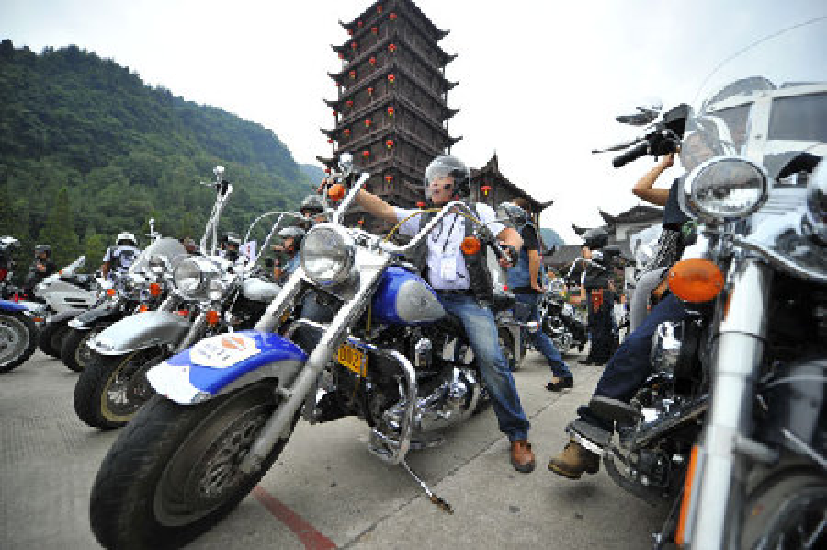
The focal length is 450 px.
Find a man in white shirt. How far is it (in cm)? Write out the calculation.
Position in the image: (467, 287)
Edges: (427, 170), (530, 468)
Apparent size = √((530 - 427)² + (468 - 170)²) = 315 px
Actual size ≈ 152.4 cm
Distance from the camera = focal length · actual size / apparent size = 450 · 152.4 / 315 = 217.7 cm
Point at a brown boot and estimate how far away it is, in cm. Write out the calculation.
Position in the image: (574, 462)
Edges: (548, 464), (600, 458)
Apparent size = √((600 - 548)² + (464 - 458)²) = 52 px
Actual size ≈ 20.4 cm
Distance from the camera = focal length · actual size / apparent size = 450 · 20.4 / 52 = 176.5 cm
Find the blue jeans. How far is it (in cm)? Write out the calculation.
Position in the image: (489, 363)
Edges: (458, 295), (522, 438)
Apparent size = √((522 - 458)² + (438 - 295)²) = 157 px
Actual size ≈ 72.9 cm
Distance from the camera = focal length · actual size / apparent size = 450 · 72.9 / 157 = 208.9 cm
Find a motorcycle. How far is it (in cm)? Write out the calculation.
Position in the image: (171, 326)
Edges: (78, 416), (287, 214)
Apparent size = √((287 - 78)² + (416 - 214)²) = 291 px
Actual size ≈ 148.4 cm
Distance from the camera = focal length · actual size / apparent size = 450 · 148.4 / 291 = 229.5 cm
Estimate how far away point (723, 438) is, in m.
0.939
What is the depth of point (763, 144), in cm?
131.3
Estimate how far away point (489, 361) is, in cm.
206.1
